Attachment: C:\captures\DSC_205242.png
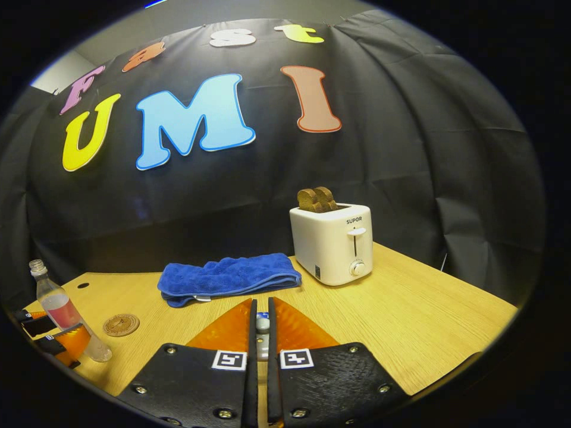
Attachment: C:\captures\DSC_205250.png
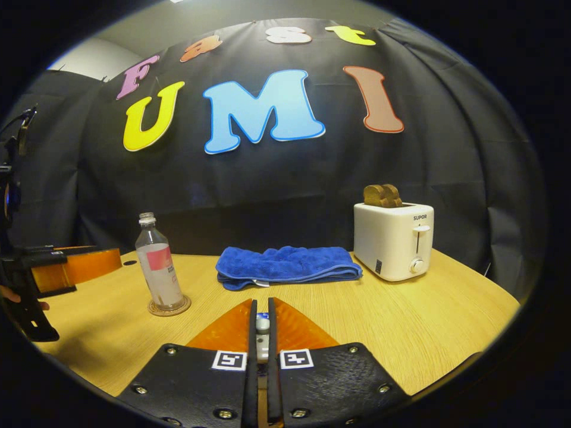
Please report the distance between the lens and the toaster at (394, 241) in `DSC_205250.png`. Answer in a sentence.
I'd say 311 mm.
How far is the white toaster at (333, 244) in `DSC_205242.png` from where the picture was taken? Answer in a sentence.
That's 327 mm.
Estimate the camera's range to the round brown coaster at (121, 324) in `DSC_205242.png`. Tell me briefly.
204 mm.
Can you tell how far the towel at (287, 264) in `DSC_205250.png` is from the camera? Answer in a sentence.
That's 417 mm.
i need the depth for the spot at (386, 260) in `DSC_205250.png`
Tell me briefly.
Close to 323 mm.
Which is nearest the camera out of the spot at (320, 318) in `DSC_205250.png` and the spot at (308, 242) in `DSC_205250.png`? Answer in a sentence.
It's the spot at (320, 318) in `DSC_205250.png`.
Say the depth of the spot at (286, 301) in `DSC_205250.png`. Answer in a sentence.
I'd estimate 301 mm.
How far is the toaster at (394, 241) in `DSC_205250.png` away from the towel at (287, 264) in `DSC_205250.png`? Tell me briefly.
Around 231 mm, point to point.
